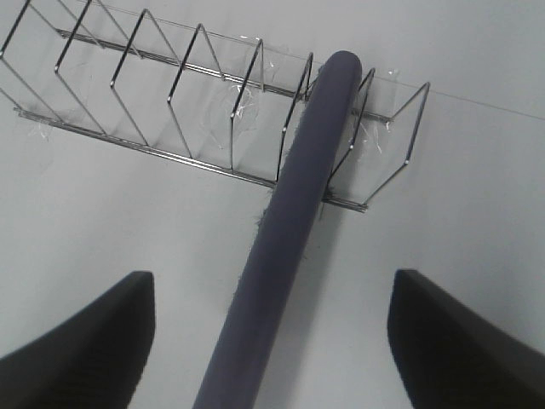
Compute the depth of the point at (301, 104) in camera coordinates. I need it in cm. Round it. Tell me briefly.
Close to 38 centimetres.
the camera and the point at (150, 143) less than 90 centimetres apart? Answer yes or no.
yes
distance from camera to the point at (350, 249) in cm? Round it. Tell me briefly.
It's 35 centimetres away.
